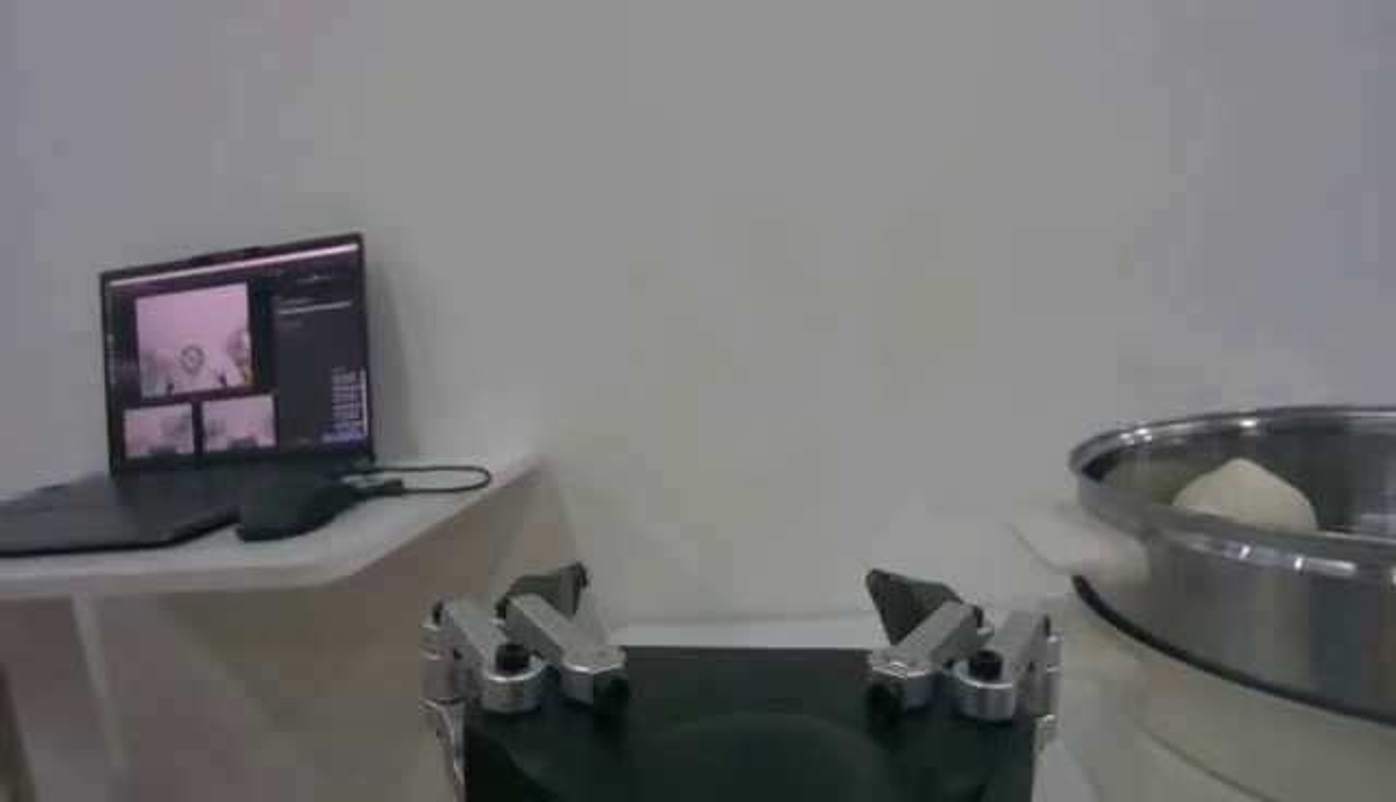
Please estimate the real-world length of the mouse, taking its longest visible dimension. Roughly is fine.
10 centimetres
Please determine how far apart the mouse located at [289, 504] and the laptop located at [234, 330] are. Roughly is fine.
39 centimetres
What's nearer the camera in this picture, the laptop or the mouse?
the mouse
